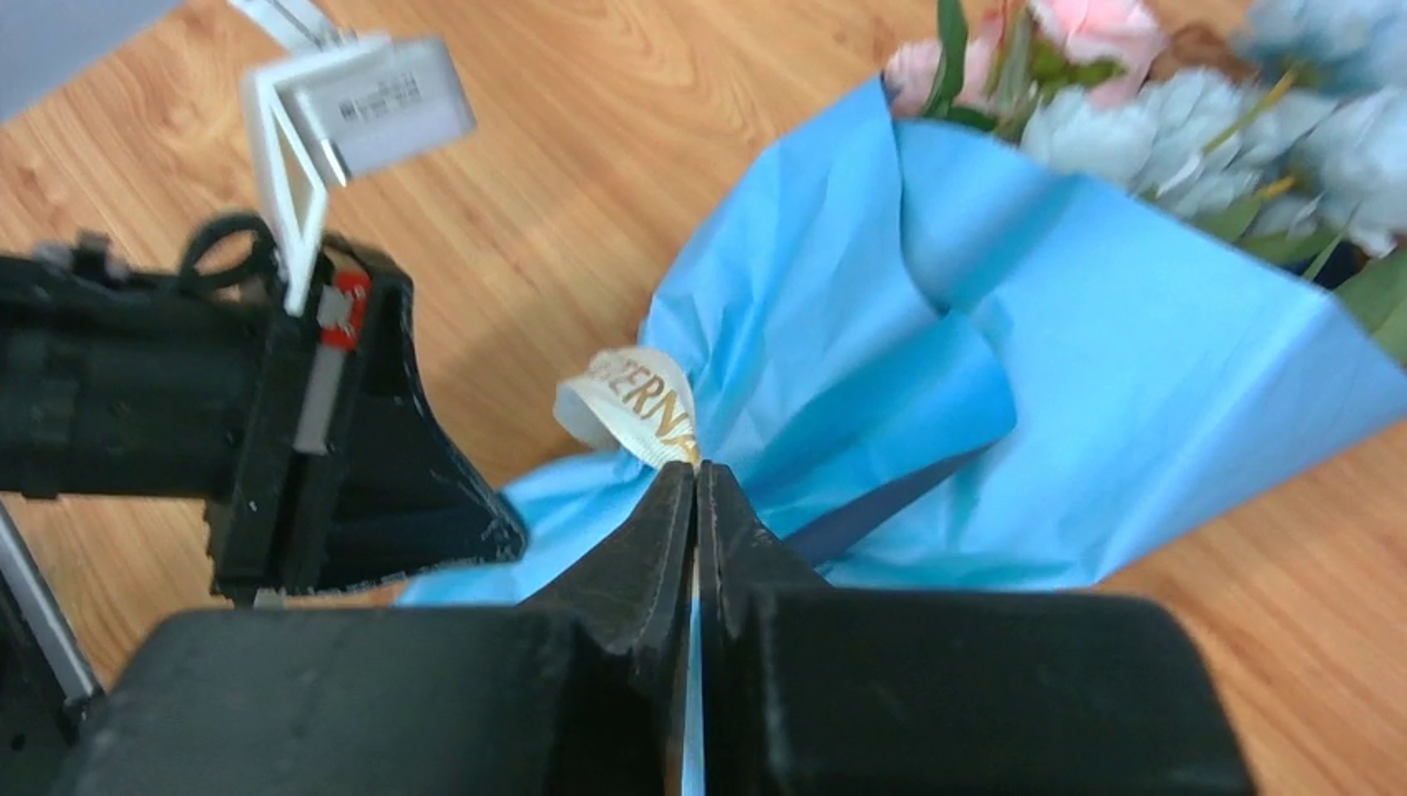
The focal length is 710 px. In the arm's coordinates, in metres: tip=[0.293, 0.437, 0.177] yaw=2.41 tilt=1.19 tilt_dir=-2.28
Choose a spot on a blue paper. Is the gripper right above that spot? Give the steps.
Blue paper: at (929, 302)
Where the gripper would land: (710, 551)
Error right in the image ≈ 0.073 m
Error up in the image ≈ 0.064 m
Image right, in the arm's axes = (cos(yaw), sin(yaw)) = (cos(2.41), sin(2.41)) = (-0.744, 0.668)
Image up, in the arm's axes = (-sin(yaw), cos(yaw)) = (-0.668, -0.744)
Move = error right × image right + error up × image up = 0.073 × (-0.744, 0.668) + 0.064 × (-0.668, -0.744) = (-0.097, 0.001) m
Goal = tip + move = (0.293, 0.437) + (-0.097, 0.001) = (0.196, 0.438) m
Distance to move = √((-0.097)² + 0.001²) = 0.097 m
Lined up (within 0.02 m)? 0.097 ≥ 0.02, so no
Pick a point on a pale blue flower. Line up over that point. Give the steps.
Pale blue flower: at (1351, 156)
Where the gripper would land: (710, 551)
Error right in the image ≈ 0.218 m
Error up in the image ≈ 0.116 m
Image right, in the arm's axes = (cos(yaw), sin(yaw)) = (cos(2.41), sin(2.41)) = (-0.744, 0.668)
Image up, in the arm's axes = (-sin(yaw), cos(yaw)) = (-0.668, -0.744)
Move = error right × image right + error up × image up = 0.218 × (-0.744, 0.668) + 0.116 × (-0.668, -0.744) = (-0.240, 0.059) m
Goal = tip + move = (0.293, 0.437) + (-0.240, 0.059) = (0.053, 0.496) m
Distance to move = √((-0.240)² + 0.059²) = 0.247 m
Lined up already (within 0.02 m)? 0.247 ≥ 0.02, so no
